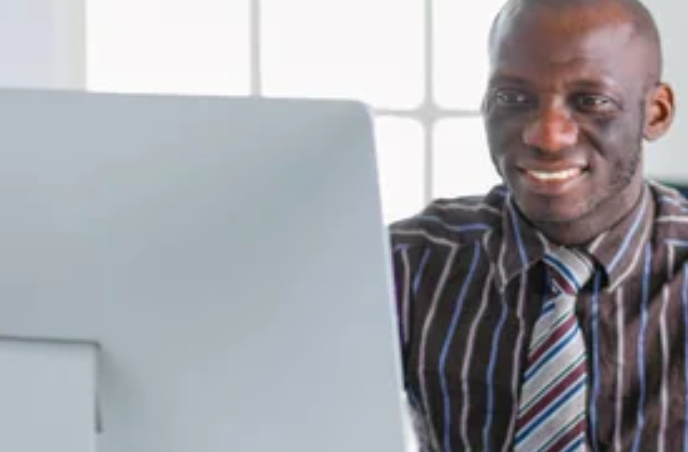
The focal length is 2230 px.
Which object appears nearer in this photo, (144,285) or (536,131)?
(144,285)

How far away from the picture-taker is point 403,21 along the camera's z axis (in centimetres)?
513

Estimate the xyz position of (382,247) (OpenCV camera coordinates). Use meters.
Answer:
(0.03, 0.02, 1.59)

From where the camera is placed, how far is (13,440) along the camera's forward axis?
5.44ft

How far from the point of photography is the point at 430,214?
8.10 feet

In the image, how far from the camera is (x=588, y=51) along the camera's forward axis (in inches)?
88.5

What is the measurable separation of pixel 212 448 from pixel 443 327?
747mm

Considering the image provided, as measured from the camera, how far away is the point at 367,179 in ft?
5.16

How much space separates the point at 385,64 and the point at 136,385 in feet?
11.6

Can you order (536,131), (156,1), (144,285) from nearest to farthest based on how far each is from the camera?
(144,285) < (536,131) < (156,1)

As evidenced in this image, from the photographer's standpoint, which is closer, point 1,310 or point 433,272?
point 1,310

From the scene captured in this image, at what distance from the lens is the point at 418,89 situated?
5.14m

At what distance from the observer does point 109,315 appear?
1.65 metres

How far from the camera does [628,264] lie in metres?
2.34

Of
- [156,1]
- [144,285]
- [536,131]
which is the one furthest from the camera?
[156,1]

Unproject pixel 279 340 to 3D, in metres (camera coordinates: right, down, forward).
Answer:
(-0.05, 0.08, 1.62)

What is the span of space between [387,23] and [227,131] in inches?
140

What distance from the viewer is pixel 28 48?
4875 mm

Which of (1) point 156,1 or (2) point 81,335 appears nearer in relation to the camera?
(2) point 81,335

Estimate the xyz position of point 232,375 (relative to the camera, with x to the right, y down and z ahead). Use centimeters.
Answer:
(-8, 11, 164)

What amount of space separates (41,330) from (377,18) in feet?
11.6

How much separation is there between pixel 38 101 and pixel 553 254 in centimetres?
87

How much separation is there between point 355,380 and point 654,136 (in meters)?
0.87
